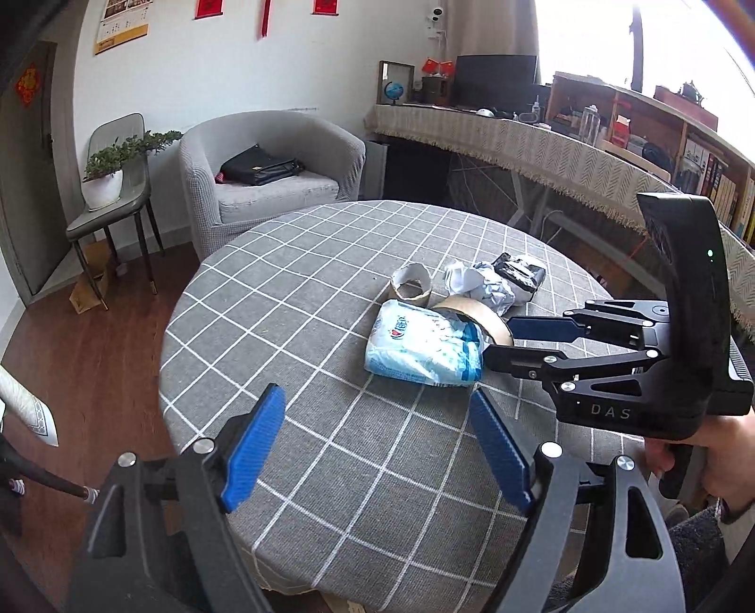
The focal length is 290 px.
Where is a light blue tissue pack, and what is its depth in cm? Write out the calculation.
Location: (418, 345)
Edge pixels: (371, 333), (481, 359)
Apparent size = √((481 - 371)² + (359 - 333)²) = 113 px
Physical size ≈ 7.1 cm
Depth = focal length × physical size / apparent size = 290 × 7.1 / 113 = 18.2 cm
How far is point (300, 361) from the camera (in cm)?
18.5
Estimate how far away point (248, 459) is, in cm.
7.6
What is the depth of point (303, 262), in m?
0.278
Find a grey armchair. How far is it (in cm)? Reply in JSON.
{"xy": [221, 211], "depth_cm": 84.6}
